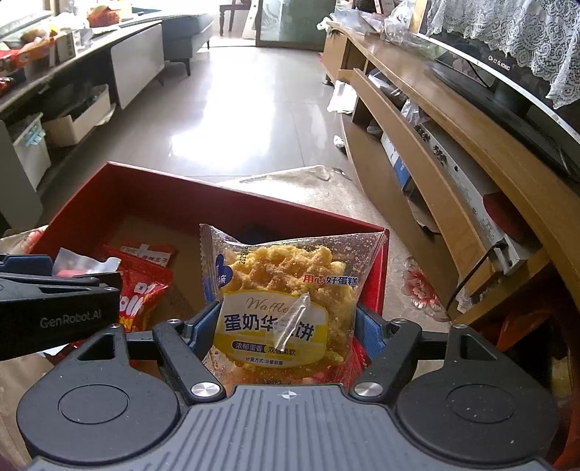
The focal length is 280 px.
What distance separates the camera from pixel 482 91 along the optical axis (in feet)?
1.61

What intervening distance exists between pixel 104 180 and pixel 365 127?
30.19 inches

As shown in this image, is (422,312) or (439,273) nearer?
(422,312)

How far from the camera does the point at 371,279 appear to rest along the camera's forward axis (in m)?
0.20

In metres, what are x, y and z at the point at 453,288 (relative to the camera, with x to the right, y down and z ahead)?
(0.310, 0.098, 0.452)

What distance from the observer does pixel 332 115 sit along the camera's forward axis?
3.773 feet

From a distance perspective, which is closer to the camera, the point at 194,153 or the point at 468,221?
the point at 468,221

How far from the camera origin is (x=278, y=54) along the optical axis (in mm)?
1886

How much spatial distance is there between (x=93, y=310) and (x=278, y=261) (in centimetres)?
9.6

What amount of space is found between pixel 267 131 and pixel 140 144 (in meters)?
0.49

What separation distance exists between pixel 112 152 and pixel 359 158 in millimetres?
855

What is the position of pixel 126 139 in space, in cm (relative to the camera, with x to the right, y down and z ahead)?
(-63.3, -37.8, 89.5)

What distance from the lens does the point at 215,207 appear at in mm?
238

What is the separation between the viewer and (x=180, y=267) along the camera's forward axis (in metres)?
0.25

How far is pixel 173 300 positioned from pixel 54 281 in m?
0.14

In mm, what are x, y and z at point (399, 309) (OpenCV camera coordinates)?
(104, 70, 241)

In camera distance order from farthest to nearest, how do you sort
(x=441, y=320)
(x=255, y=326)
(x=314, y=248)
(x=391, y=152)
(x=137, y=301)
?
(x=391, y=152) → (x=441, y=320) → (x=137, y=301) → (x=314, y=248) → (x=255, y=326)

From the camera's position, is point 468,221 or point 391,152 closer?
point 468,221

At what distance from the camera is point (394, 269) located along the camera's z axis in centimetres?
26.9

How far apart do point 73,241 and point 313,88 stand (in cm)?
146.8

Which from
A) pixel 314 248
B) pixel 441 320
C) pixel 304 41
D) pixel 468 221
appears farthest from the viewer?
pixel 304 41

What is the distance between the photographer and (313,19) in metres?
1.98

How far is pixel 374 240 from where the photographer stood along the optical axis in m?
0.14
